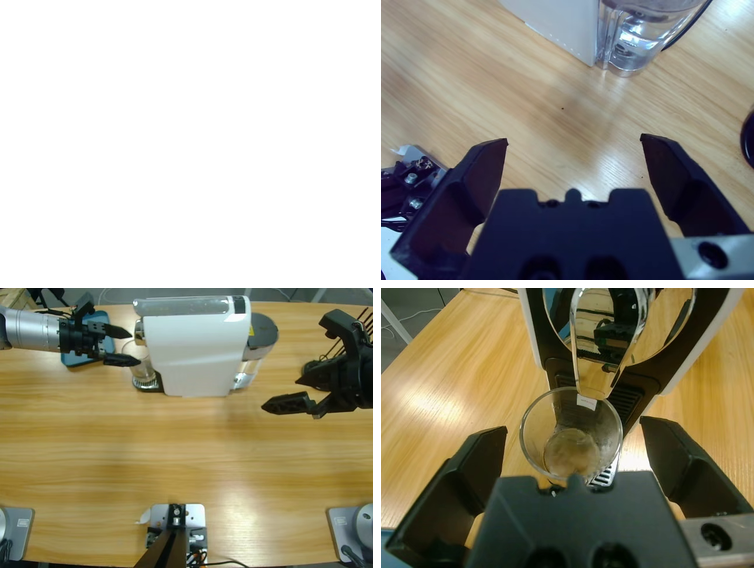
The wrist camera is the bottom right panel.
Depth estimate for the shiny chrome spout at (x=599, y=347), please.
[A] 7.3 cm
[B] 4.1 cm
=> [A] 7.3 cm
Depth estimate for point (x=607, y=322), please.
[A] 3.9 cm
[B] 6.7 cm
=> [B] 6.7 cm
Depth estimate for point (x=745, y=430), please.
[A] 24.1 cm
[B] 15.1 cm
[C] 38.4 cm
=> [A] 24.1 cm
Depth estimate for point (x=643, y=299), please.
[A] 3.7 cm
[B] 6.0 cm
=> [B] 6.0 cm
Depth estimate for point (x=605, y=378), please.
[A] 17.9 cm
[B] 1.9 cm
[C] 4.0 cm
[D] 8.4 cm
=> [D] 8.4 cm
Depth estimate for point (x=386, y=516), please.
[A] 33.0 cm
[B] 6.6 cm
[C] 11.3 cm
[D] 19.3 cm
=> [D] 19.3 cm
